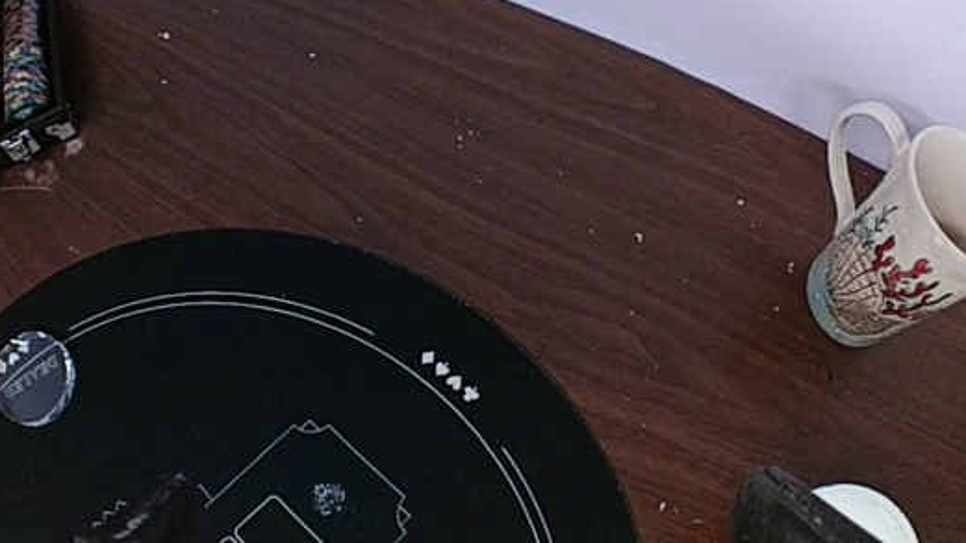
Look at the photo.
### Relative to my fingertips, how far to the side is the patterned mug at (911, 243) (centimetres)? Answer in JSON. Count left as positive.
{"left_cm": -23.3}

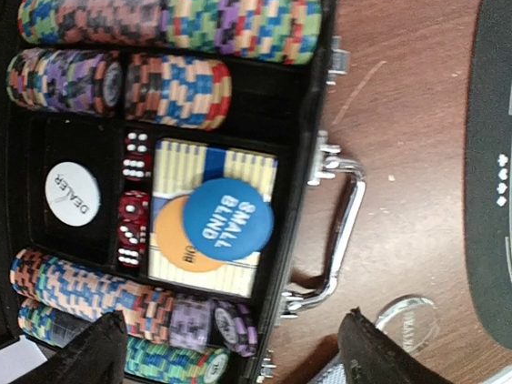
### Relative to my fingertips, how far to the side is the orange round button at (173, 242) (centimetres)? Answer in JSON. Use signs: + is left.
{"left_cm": 3.5}

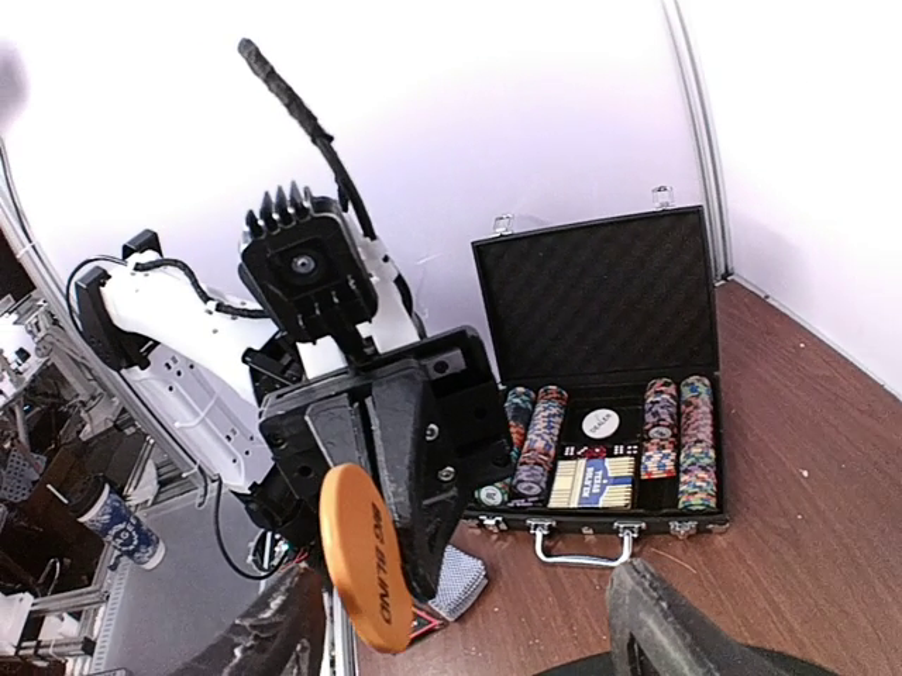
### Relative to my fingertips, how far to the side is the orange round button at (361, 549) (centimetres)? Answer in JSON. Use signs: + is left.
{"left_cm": 2.3}

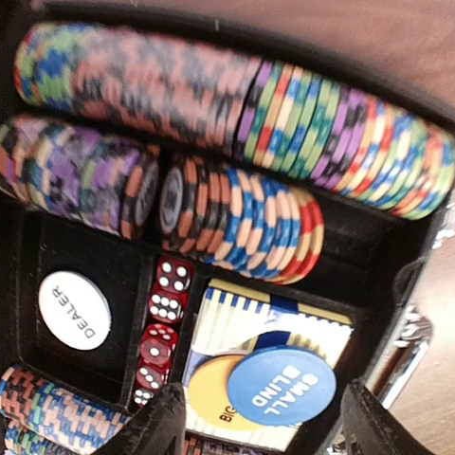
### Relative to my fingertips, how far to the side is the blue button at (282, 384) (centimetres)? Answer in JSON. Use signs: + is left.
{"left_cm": -0.8}

